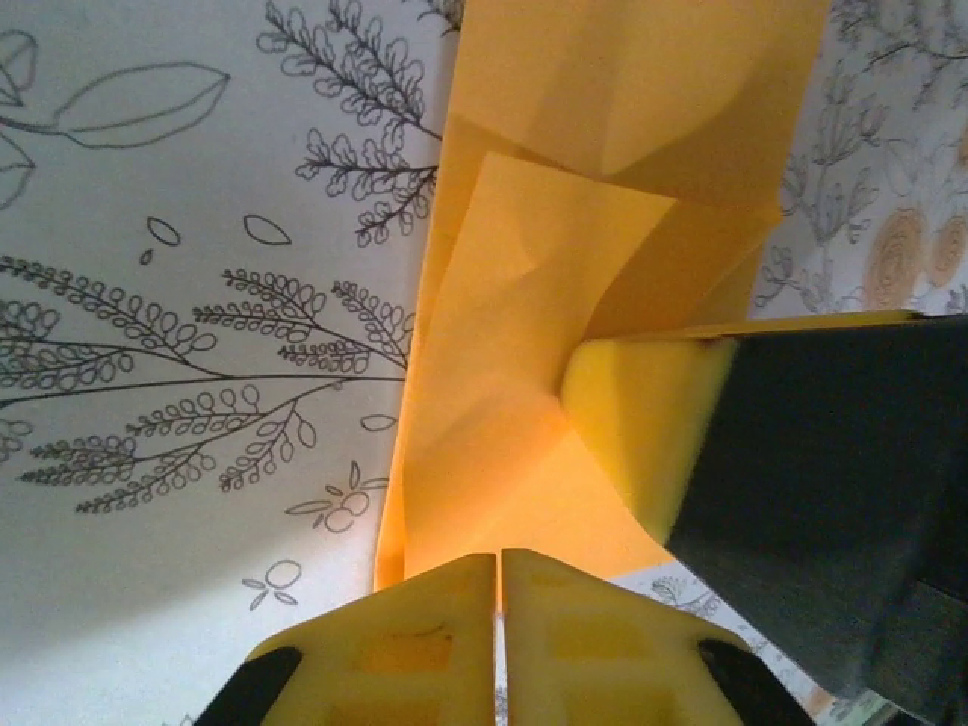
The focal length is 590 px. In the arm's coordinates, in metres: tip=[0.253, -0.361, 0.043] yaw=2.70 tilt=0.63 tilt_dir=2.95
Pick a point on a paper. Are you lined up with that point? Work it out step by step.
Paper: at (605, 244)
Going straight down, the gripper lands at: (423, 511)
Error right in the image ~ 0.043 m
Error up in the image ~ 0.048 m
Image right, in the arm's axes = (cos(yaw), sin(yaw)) = (cos(2.70), sin(2.70)) = (-0.904, 0.427)
Image up, in the arm's axes = (-sin(yaw), cos(yaw)) = (-0.427, -0.904)
Move = error right * image right + error up * image up = 0.043 * (-0.904, 0.427) + 0.048 * (-0.427, -0.904) = (-0.059, -0.025) m
Target = tip + move = (0.253, -0.361) + (-0.059, -0.025) = (0.194, -0.386) m
Length of the move = sqrt((-0.059)**2 + (-0.025)**2) = 0.064 m
Lined up (within 0.02 m)? 0.064 >= 0.02, so no
